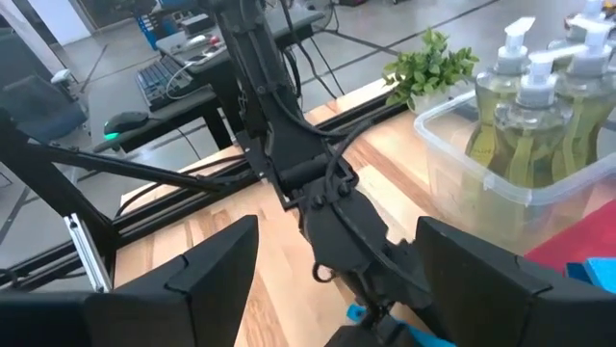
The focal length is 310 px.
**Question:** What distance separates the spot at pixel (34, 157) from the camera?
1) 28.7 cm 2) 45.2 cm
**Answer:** 2

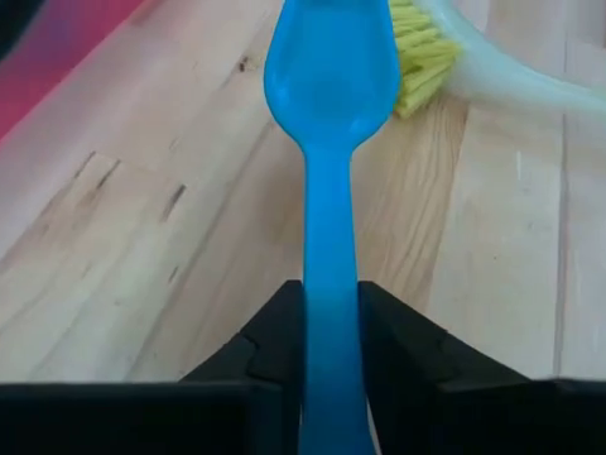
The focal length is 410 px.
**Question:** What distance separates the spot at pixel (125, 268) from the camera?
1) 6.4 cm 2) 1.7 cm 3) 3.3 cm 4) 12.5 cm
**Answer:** 4

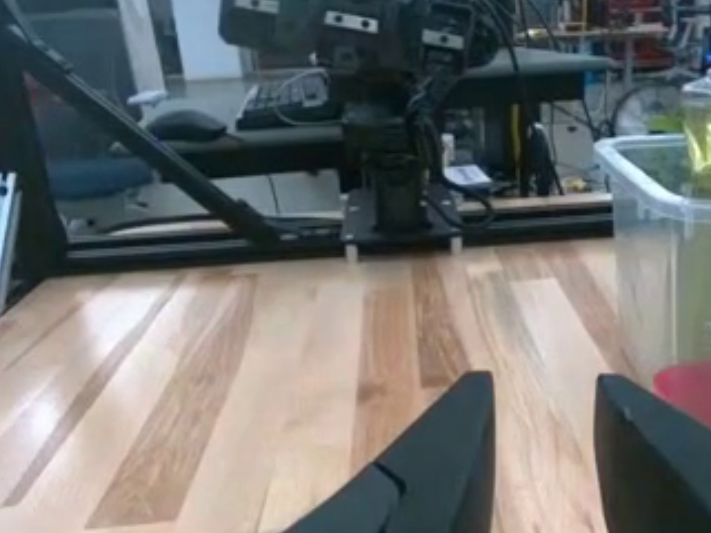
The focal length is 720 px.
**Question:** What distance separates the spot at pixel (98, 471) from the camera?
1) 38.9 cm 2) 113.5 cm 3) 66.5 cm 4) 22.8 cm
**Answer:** 1

